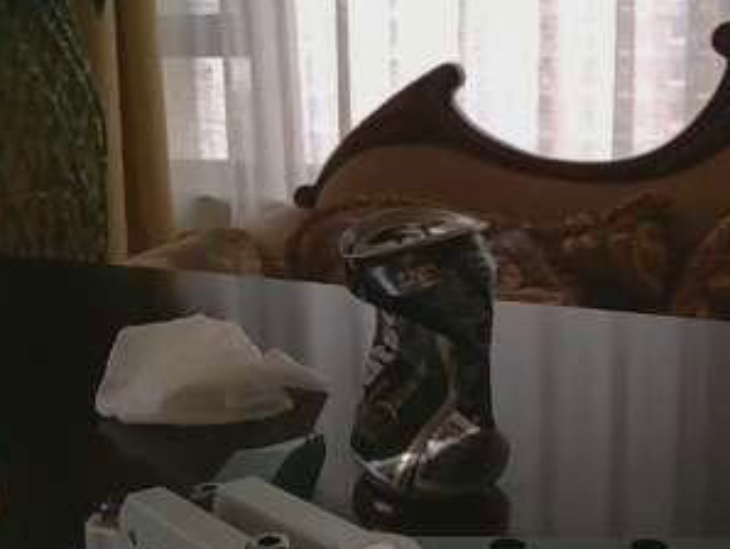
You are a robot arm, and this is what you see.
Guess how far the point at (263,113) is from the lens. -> 2.78 m from the camera.
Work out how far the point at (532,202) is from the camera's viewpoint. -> Somewhere near 1.72 m.
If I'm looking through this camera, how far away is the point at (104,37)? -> Depth: 2.73 m.
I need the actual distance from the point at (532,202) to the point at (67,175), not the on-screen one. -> Straight line: 1.11 m.
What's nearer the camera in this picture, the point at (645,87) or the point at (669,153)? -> Looks like the point at (669,153).
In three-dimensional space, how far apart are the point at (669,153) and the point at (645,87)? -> Around 0.62 m, point to point.
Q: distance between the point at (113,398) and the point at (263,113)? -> Around 2.41 m.
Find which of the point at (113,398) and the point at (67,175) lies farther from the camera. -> The point at (67,175) is more distant.
